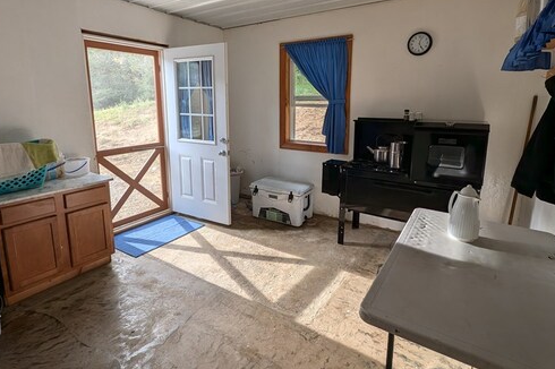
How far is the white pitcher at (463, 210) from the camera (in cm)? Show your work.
Edge pixels: (468, 185), (468, 242)
True size ~ 26.7 cm
Apparent size = 242 - 185 = 57 px
Focal length ~ 310 px
Depth = focal length * true size / apparent size = 310 * 26.7 / 57 = 145.2 cm
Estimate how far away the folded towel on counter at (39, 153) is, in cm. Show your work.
Edge pixels: (28, 156), (57, 147)
True size ~ 21.5 cm
Apparent size = sqrt((57 - 28)**2 + (156 - 147)**2) = 30 px
Depth = focal length * true size / apparent size = 310 * 21.5 / 30 = 222.2 cm
